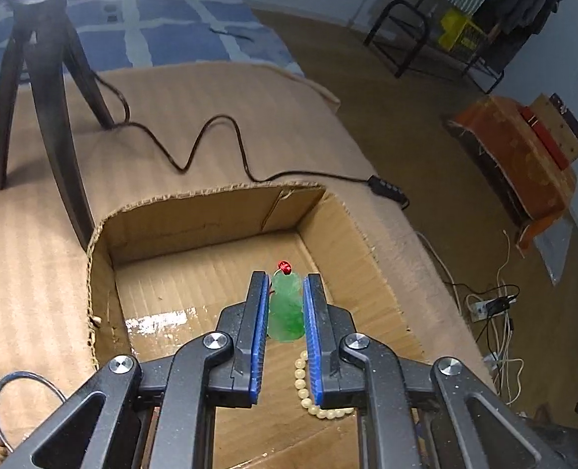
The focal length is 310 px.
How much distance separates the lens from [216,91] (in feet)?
1.063

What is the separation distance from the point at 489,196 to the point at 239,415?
4.660 feet

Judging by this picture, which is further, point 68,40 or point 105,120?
point 105,120

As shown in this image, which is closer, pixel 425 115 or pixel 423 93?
pixel 425 115

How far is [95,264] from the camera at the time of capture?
14.0cm

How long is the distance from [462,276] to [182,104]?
0.898 m

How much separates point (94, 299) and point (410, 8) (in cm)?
175.7

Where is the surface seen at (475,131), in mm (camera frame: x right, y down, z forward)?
(918, -480, 1234)

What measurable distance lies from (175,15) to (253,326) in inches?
22.04

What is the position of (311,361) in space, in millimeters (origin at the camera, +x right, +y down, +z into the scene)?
(7, 37, 84)

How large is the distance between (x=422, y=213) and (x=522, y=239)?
0.664 metres

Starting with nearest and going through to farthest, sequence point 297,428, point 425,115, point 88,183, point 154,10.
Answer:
point 297,428 < point 88,183 < point 154,10 < point 425,115

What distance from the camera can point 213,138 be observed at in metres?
0.286

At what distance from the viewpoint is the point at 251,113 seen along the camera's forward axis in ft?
1.076

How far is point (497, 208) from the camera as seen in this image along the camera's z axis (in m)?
1.165

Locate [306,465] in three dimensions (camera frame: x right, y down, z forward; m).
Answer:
(0.013, 0.164, 0.170)

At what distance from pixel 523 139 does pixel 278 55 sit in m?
1.237

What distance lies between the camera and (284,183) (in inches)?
8.07

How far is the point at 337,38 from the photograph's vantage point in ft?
4.714

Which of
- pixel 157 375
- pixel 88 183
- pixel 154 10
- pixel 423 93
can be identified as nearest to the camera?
pixel 157 375

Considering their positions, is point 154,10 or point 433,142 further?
point 433,142

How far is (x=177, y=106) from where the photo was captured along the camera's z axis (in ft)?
0.948

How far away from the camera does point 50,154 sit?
138 millimetres
